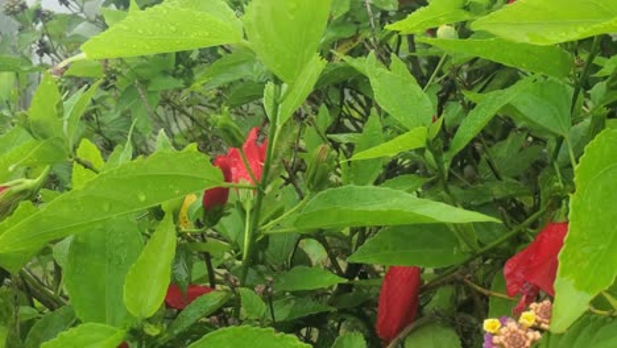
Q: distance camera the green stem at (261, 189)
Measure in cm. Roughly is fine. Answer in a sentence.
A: The green stem at (261, 189) has a depth from the camera of 66 centimeters.
